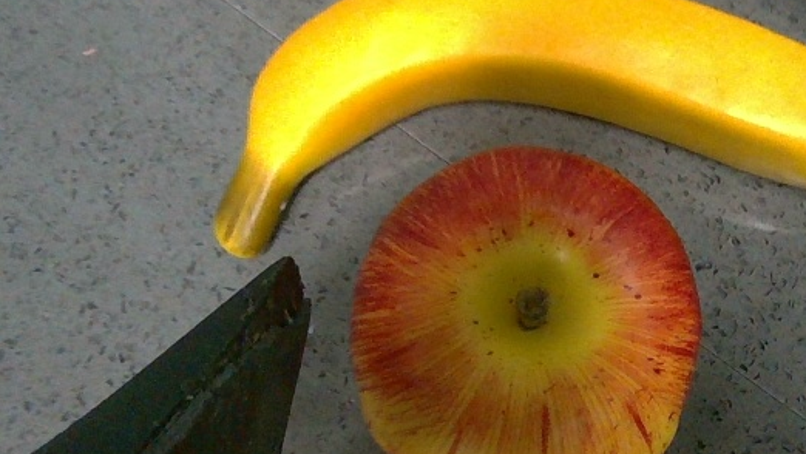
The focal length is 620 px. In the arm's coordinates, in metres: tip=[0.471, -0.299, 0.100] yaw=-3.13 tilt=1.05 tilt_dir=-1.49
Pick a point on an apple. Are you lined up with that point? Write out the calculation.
Apple: at (527, 321)
Where the gripper would land if lowered vertically: (547, 282)
Error right in the picture ≈ -0.004 m
Error up in the picture ≈ -0.006 m
Picture right, in the arm's axes = (cos(yaw), sin(yaw)) = (cos(-3.13), sin(-3.13)) = (-1.000, -0.012)
Picture up, in the arm's axes = (-sin(yaw), cos(yaw)) = (0.012, -1.000)
Move = error right × picture right + error up × picture up = -0.004 × (-1.000, -0.012) + (-0.006) × (0.012, -1.000) = (0.004, 0.006) m
Goal = tip + move = (0.471, -0.299) + (0.004, 0.006) = (0.475, -0.293) m
Distance to move = √(0.004² + 0.006²) = 0.007 m
Lined up (within 0.02 m)? 0.007 < 0.02, so yes
